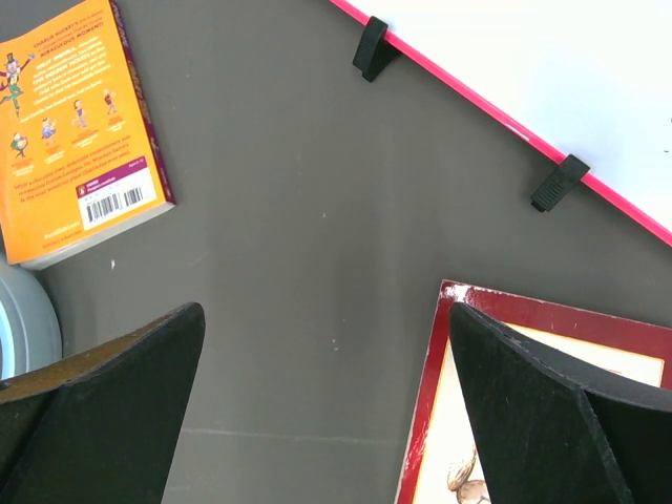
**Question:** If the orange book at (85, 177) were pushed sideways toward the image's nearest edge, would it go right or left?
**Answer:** left

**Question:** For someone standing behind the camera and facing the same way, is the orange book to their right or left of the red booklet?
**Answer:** left

